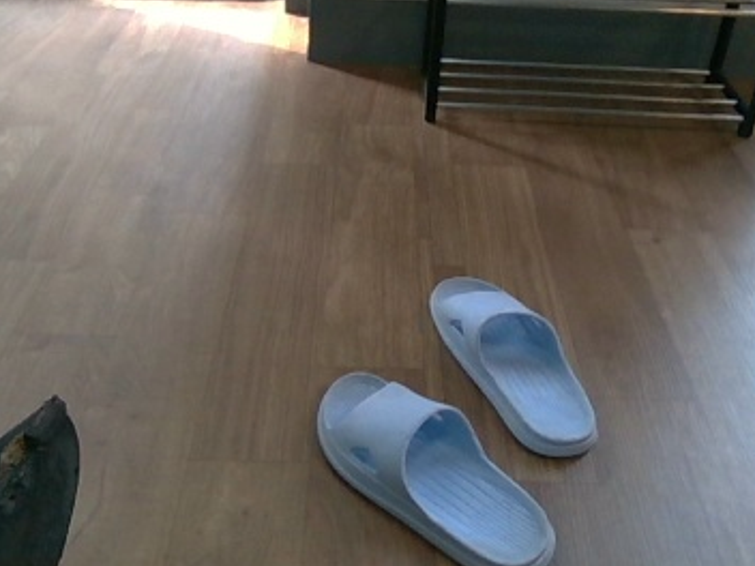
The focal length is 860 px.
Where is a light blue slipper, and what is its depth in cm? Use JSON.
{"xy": [406, 449], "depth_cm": 69.4}
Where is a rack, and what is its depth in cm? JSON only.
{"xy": [481, 84], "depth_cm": 141.7}
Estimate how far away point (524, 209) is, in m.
1.084
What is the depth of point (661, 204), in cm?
110.0
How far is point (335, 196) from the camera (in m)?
1.100
